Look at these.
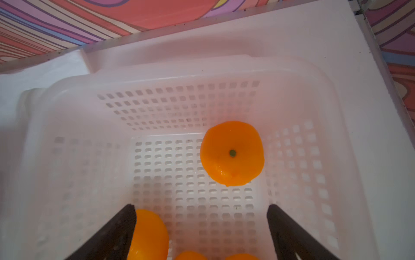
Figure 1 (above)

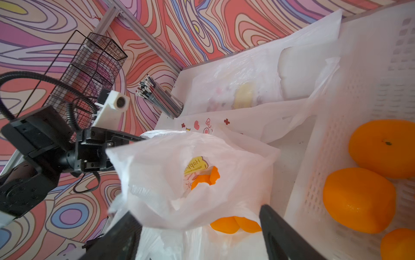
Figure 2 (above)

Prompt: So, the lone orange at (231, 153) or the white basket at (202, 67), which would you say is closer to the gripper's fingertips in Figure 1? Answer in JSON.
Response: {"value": "lone orange"}

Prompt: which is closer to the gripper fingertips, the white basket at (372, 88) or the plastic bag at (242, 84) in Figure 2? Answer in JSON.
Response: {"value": "white basket"}

